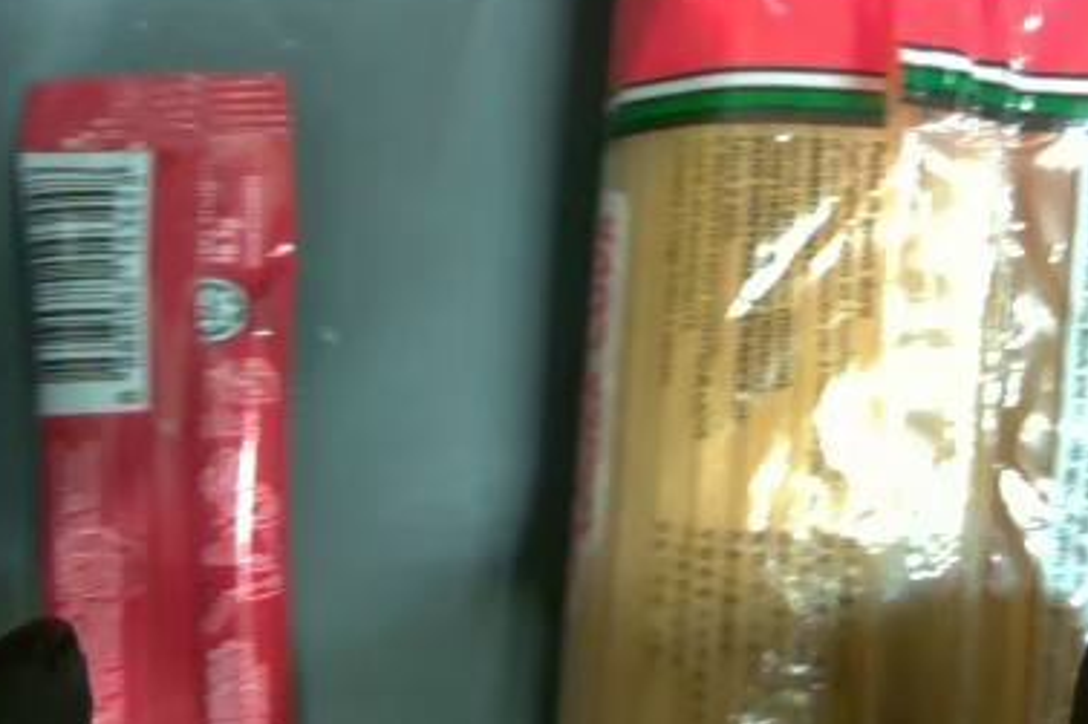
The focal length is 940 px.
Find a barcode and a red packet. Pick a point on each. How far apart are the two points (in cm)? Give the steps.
Barcode: pixel (85, 188), depth ≈ 11.1 cm
Red packet: pixel (154, 162), depth ≈ 11.3 cm
Difference across the image ≈ 0.8 cm
Depth difference = 11.3 - 11.1 = 0.2 cm
Total distance = sqrt(difference across the image^2 + depth difference^2) = sqrt(0.8^2 + 0.2^2) = 0.8 cm
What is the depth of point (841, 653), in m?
0.093
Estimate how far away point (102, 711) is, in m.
0.109
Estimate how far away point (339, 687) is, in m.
0.121
